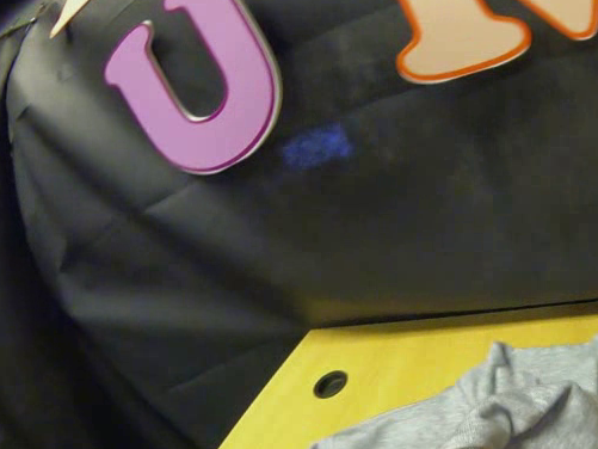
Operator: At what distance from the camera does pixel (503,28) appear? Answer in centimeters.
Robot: About 28.7 cm from the camera.
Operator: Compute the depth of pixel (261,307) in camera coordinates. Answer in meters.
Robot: About 0.628 m.
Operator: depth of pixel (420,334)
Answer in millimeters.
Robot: About 502 mm from the camera.
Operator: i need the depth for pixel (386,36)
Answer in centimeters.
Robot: It's about 34.7 cm away.
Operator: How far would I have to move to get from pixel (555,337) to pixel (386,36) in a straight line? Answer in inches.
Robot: 17.0 in
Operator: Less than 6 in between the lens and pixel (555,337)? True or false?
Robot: False
